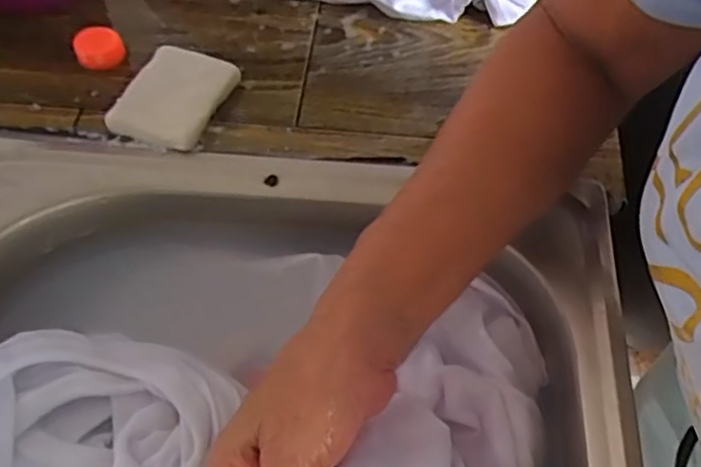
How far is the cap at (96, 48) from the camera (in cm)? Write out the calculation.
Edge pixels: (72, 48), (126, 48)
Actual size ~ 3.7 cm
Size in the image = 126 - 72 = 54 px
Focal length ~ 660 px
Distance from the camera = focal length * actual size / size in the image = 660 * 3.7 / 54 = 45.2 cm
